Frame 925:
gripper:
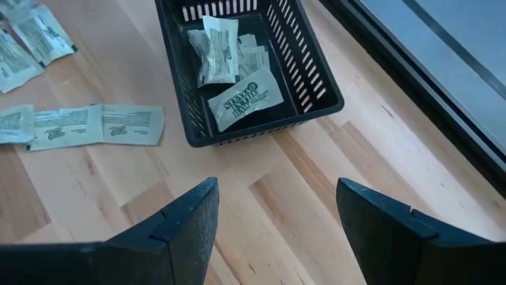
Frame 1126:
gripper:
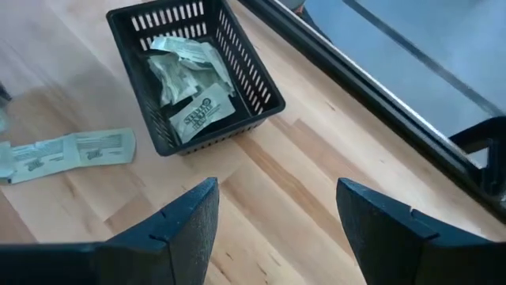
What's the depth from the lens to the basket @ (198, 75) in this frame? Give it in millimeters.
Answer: about 260mm
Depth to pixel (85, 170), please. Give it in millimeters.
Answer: about 233mm
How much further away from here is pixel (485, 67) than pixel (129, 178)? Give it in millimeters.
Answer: about 1400mm
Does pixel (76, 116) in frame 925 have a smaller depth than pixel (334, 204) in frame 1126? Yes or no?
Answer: yes
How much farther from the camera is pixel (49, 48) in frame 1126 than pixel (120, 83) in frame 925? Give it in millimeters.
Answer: 45mm
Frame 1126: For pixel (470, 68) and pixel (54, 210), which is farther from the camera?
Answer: pixel (470, 68)
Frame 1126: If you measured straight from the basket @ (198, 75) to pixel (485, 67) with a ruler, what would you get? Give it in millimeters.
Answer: about 2094mm
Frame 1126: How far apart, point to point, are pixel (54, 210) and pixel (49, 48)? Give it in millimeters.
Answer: about 178mm
